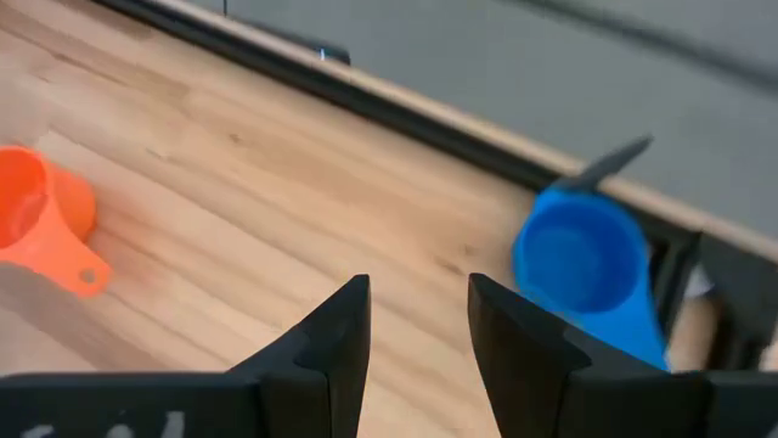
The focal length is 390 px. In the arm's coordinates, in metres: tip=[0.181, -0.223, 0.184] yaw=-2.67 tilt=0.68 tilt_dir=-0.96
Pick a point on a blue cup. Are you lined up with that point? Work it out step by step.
Blue cup: pixel (579, 245)
Spot straight below the gripper: (428, 326)
Error right in the image ≈ 0.112 m
Error up in the image ≈ 0.056 m
Image right, in the arm's axes = (cos(yaw), sin(yaw)) = (cos(-2.67), sin(-2.67)) = (-0.891, -0.454)
Image up, in the arm's axes = (-sin(yaw), cos(yaw)) = (0.454, -0.891)
Move = error right × image right + error up × image up = 0.112 × (-0.891, -0.454) + 0.056 × (0.454, -0.891) = (-0.074, -0.101) m
New position = tip + move = (0.181, -0.223) + (-0.074, -0.101) = (0.107, -0.324) m
Distance to move = √((-0.074)² + (-0.101)²) = 0.125 m
Lined up (within 0.02 m)? 0.125 ≥ 0.02, so no
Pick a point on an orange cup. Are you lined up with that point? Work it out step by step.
Orange cup: pixel (52, 241)
Spot straight below the gripper: (428, 326)
Error right in the image ≈ -0.258 m
Error up in the image ≈ 0.053 m
Image right, in the arm's axes = (cos(yaw), sin(yaw)) = (cos(-2.67), sin(-2.67)) = (-0.891, -0.454)
Image up, in the arm's axes = (-sin(yaw), cos(yaw)) = (0.454, -0.891)
Move = error right × image right + error up × image up = -0.258 × (-0.891, -0.454) + 0.053 × (0.454, -0.891) = (0.254, 0.070) m
New position = tip + move = (0.181, -0.223) + (0.254, 0.070) = (0.435, -0.153) m
Distance to move = √(0.254² + 0.070²) = 0.263 m
Lined up (within 0.02 m)? 0.263 ≥ 0.02, so no
